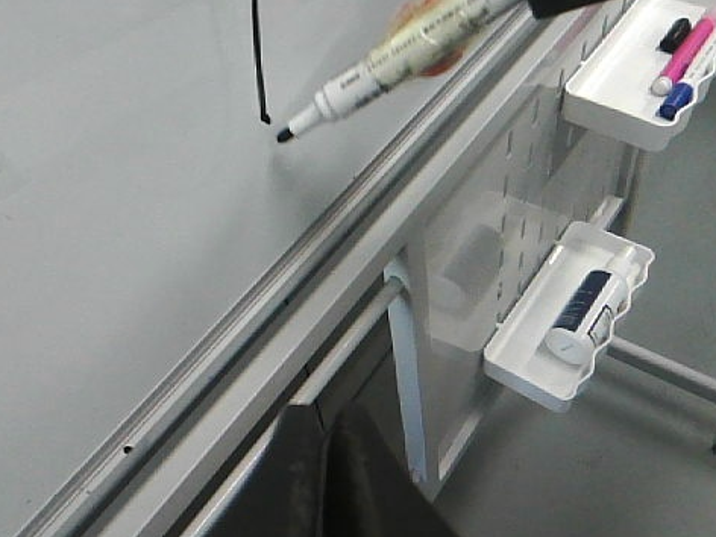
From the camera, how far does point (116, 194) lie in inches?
8.49

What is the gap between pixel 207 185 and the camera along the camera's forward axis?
248 millimetres

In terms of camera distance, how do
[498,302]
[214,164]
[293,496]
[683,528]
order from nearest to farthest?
[293,496], [214,164], [498,302], [683,528]

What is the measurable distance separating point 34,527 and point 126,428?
0.04 metres

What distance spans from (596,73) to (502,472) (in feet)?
2.10

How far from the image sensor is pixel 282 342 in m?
0.34

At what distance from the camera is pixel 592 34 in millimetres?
563

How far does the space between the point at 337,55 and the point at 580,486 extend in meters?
0.90

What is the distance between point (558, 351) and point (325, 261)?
0.36 metres

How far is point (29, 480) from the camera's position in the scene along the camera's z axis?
236 mm

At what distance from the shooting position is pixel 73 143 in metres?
0.20

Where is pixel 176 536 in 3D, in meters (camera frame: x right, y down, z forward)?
(-0.083, 0.122, 0.344)

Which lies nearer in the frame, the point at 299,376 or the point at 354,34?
the point at 354,34

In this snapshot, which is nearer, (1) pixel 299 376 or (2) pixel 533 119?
(1) pixel 299 376

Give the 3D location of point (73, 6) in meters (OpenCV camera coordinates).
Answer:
(-0.069, -0.064, 0.179)

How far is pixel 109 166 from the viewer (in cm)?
20.9

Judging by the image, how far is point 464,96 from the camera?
396mm

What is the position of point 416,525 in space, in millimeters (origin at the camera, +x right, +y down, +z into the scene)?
(6, 27, 80)

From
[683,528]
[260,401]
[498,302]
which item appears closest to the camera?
[260,401]

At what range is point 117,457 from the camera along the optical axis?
0.27 metres

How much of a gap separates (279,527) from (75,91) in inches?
5.82

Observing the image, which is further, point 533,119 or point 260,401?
point 533,119

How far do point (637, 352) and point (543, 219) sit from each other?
51.2 cm
